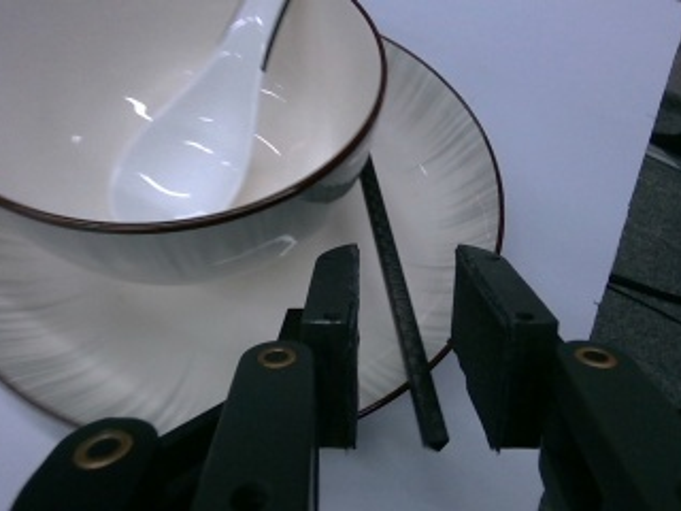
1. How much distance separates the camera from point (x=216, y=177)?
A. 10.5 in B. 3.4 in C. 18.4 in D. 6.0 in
D.
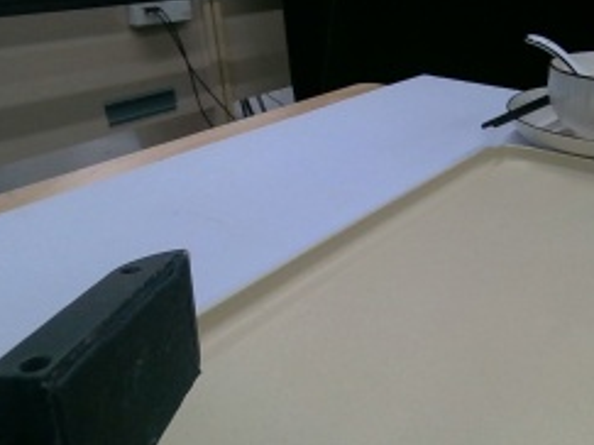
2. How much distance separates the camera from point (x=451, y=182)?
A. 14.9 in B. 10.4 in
A.
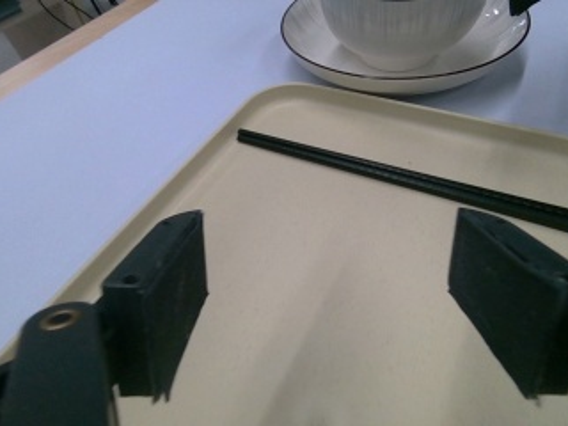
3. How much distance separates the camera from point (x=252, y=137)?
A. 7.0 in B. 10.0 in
B.
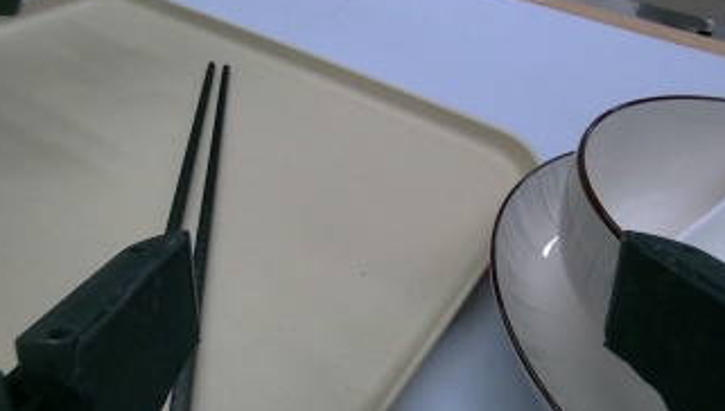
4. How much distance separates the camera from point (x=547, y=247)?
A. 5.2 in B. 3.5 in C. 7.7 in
C.
